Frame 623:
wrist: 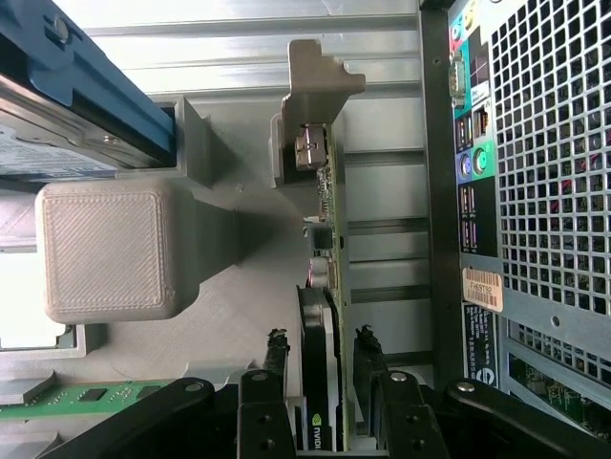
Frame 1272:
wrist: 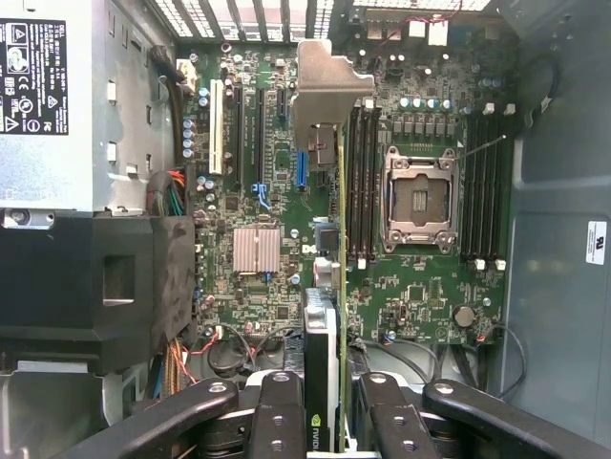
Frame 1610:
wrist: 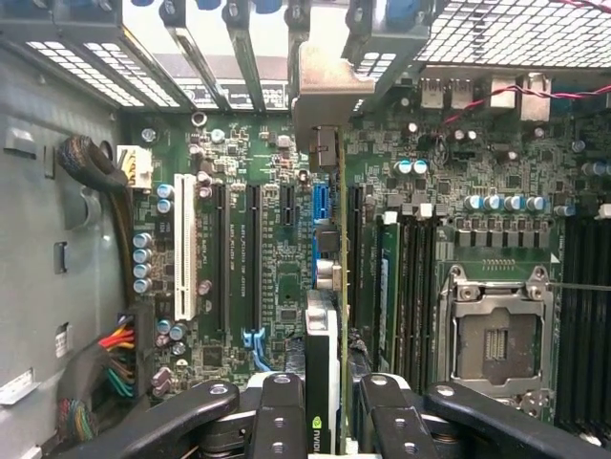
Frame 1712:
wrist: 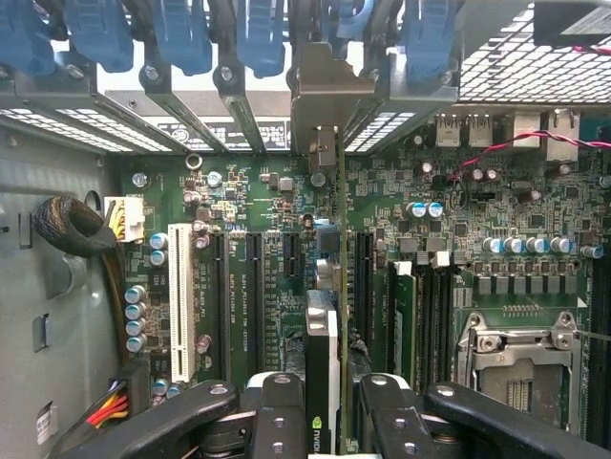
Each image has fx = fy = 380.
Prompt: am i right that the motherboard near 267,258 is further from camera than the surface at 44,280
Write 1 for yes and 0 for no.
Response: 1

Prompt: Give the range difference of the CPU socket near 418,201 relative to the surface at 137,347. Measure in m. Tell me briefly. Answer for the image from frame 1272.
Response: Something like 0.115 m.

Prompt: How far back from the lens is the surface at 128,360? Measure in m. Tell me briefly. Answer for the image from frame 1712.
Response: Estimated at 0.210 m.

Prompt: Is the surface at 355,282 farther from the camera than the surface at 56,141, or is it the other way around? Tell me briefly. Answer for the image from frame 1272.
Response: Probably the surface at 355,282.

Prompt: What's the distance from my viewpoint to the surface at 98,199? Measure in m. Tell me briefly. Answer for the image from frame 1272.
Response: It's 0.225 m away.

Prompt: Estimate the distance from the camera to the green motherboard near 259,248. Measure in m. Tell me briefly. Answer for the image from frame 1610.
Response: Estimated at 0.232 m.

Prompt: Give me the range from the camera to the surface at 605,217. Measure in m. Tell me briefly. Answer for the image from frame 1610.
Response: 0.227 m or so.

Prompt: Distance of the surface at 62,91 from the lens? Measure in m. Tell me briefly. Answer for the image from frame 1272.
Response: That's 0.214 m.

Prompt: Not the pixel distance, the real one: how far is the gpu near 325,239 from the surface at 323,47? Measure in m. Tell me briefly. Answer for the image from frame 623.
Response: Close to 0.136 m.

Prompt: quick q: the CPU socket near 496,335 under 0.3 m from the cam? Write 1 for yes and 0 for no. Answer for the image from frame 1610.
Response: 1

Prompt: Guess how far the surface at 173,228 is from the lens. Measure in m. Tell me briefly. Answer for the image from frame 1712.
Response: Looks like 0.200 m.

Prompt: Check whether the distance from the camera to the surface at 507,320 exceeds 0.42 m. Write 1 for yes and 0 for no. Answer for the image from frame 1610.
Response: 0

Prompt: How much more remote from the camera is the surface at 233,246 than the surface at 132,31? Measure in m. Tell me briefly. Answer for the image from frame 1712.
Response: My estimate is 0.117 m.

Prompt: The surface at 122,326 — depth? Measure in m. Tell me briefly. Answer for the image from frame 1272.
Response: The camera is 0.239 m from the surface at 122,326.

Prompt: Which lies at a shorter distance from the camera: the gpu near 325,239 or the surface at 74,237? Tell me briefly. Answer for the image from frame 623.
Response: It's the surface at 74,237.

